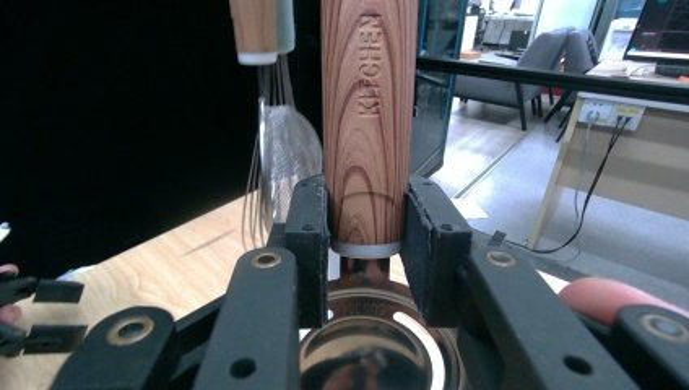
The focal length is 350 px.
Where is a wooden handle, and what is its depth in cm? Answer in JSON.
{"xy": [369, 122], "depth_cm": 9.1}
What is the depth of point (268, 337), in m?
0.053
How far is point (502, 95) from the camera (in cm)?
291.2
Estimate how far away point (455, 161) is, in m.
2.389
